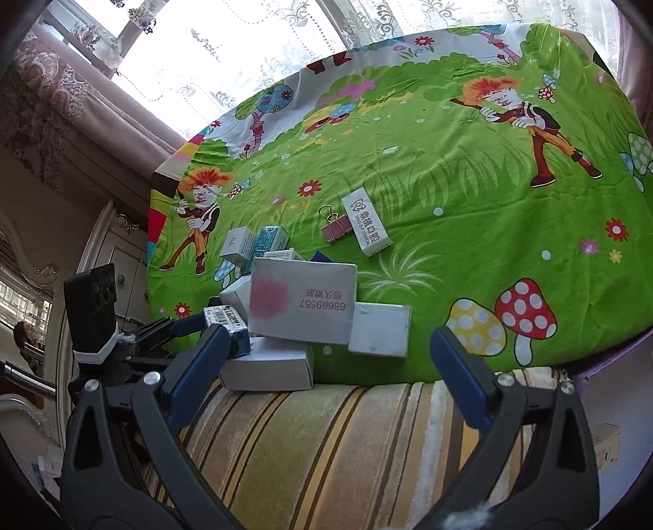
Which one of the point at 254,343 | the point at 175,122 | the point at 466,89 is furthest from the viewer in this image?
the point at 175,122

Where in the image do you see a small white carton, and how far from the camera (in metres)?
(380, 330), 0.180 metres

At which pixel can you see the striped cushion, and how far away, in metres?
(327, 440), 0.134 metres

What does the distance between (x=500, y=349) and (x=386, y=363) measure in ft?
0.328

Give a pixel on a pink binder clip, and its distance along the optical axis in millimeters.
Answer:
(337,230), 284 millimeters

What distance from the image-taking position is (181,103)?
0.598 metres

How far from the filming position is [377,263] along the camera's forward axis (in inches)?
9.82

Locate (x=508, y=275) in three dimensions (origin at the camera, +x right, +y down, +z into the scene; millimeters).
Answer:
(155, 19, 179)

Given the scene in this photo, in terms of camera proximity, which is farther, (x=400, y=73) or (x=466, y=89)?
(x=400, y=73)

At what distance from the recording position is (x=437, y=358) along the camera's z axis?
9.7cm

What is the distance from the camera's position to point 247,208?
1.355ft

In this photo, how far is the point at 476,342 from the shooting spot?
0.560ft

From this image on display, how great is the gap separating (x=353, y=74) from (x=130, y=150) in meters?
0.607

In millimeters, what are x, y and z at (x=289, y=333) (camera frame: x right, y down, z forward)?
(-33, 64, 192)

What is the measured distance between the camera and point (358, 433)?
0.435 feet

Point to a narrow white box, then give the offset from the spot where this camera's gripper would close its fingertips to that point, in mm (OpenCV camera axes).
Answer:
[365, 226], offset (35, -64, 126)

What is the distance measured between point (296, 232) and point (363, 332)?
183 millimetres

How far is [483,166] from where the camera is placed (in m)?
0.236

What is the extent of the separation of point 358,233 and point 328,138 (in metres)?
0.230

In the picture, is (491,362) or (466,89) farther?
(466,89)

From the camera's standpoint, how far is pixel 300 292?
198 millimetres
